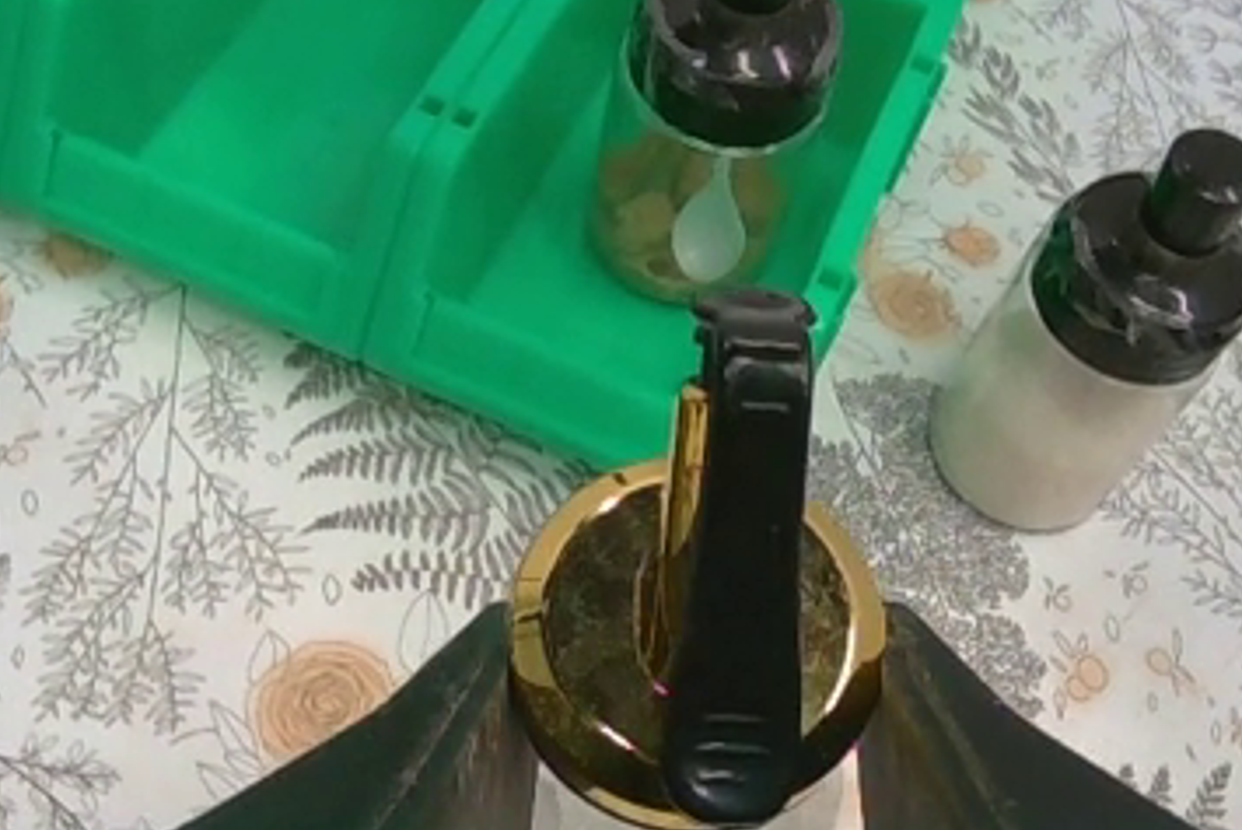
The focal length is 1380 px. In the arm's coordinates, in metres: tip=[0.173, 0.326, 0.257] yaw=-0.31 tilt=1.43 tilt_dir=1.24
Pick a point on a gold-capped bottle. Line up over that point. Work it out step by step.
Gold-capped bottle: at (697, 635)
Spot straight below the gripper: (698, 637)
Gap right in the picture ≈ -0.005 m
Gap up in the picture ≈ -0.014 m
Picture right, in the arm's axes = (cos(yaw), sin(yaw)) = (cos(-0.31), sin(-0.31)) = (0.952, -0.305)
Picture up, in the arm's axes = (-sin(yaw), cos(yaw)) = (0.305, 0.952)
Move = gap right × picture right + gap up × picture up = -0.005 × (0.952, -0.305) + (-0.014) × (0.305, 0.952) = (-0.009, -0.012) m
New position = tip + move = (0.173, 0.326) + (-0.009, -0.012) = (0.164, 0.314) m
Length of the move = √((-0.009)² + (-0.012)²) = 0.015 m
Lined up before the move (within 0.02 m)? 0.015 < 0.02, so yes
